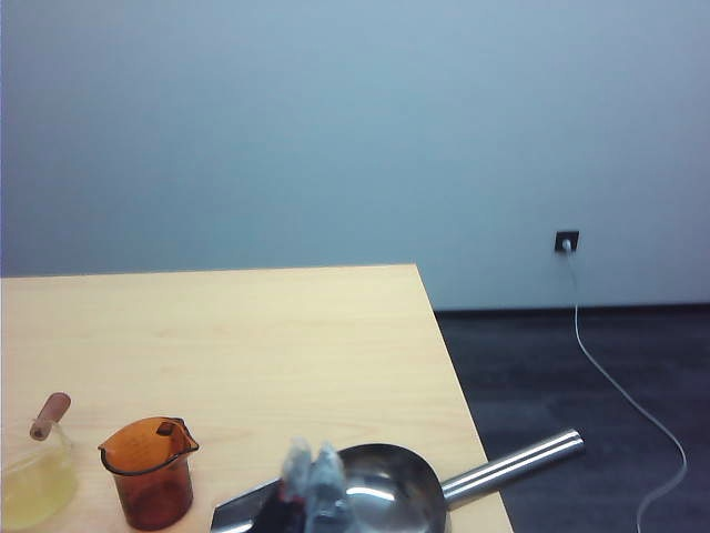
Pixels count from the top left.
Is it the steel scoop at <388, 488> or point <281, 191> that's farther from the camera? point <281, 191>
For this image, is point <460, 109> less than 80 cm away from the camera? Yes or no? no
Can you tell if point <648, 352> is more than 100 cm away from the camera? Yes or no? yes
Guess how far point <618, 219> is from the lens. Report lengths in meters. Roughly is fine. 2.05
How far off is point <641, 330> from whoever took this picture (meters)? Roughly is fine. 2.12
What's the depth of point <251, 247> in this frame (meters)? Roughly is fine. 1.97
